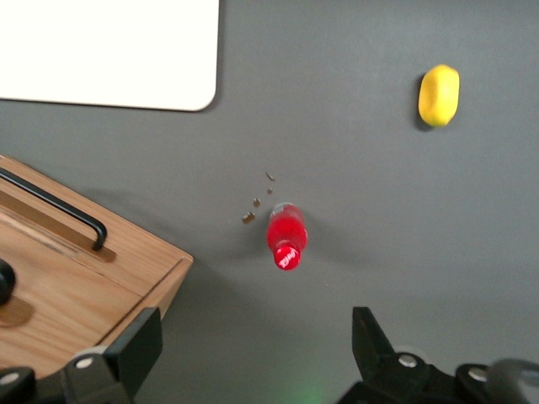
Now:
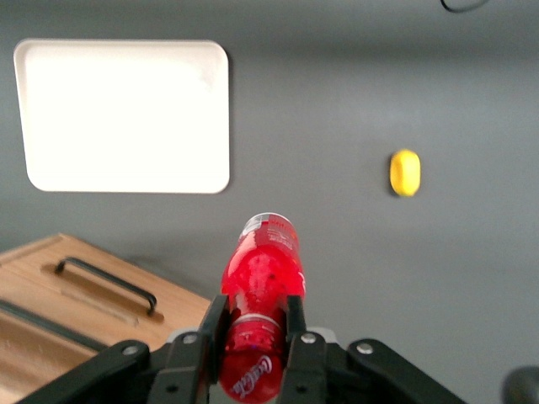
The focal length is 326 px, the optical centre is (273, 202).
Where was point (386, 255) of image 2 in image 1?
[407, 205]
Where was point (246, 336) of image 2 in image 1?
moved
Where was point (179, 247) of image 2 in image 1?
[149, 181]
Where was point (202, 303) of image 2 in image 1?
[174, 252]
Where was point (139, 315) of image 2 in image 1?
[80, 247]
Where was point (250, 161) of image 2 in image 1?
[243, 73]
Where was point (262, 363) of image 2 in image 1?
moved
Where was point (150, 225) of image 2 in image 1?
[114, 150]
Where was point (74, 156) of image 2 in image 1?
[20, 54]
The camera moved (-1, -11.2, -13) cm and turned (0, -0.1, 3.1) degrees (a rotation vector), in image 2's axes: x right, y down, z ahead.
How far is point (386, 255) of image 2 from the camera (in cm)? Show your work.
In image 1: (407, 205)
Lens distortion: small
Without the rotation = (407, 205) rotated by (0, 0.1, -3.1) degrees = (408, 198)
Shift in y = 198 - 255 = -57 px
Pixels from centre = 198 - 202 = -4 px
Depth = (focal length * move down - pixels from centre * move ahead) / shift = (326 * (-11.2) - (-4) * (-13)) / (-57) = (-3651.2 - 52) / (-57) = -3703.2 / (-57) = 65.0 cm
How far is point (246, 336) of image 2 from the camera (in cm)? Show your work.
In image 1: it moved, so can't triangulate
Depth by eye ≈ 12.5 cm
